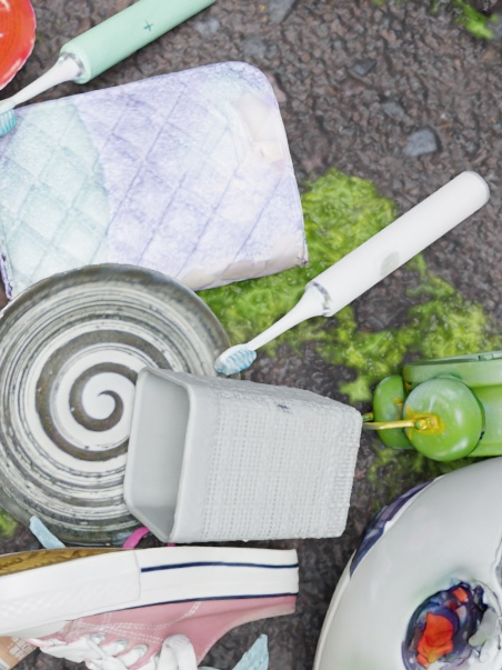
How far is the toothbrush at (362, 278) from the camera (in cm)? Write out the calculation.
Edge pixels: (217, 371), (484, 182)
Real span across the line of sight ≈ 21.0 cm
Span in the image = sqrt((484 - 217)^2 + (371 - 182)^2) = 327 px
Focal length ≈ 1020 px
Depth = focal length * real span / span in the image = 1020 * 21.0 / 327 = 65.5 cm
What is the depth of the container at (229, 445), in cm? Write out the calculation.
Edge pixels: (126, 456), (357, 456)
Real span across the line of sight ≈ 13.7 cm
Span in the image = 357 - 126 = 231 px
Depth = focal length * real span / span in the image = 1020 * 13.7 / 231 = 60.5 cm
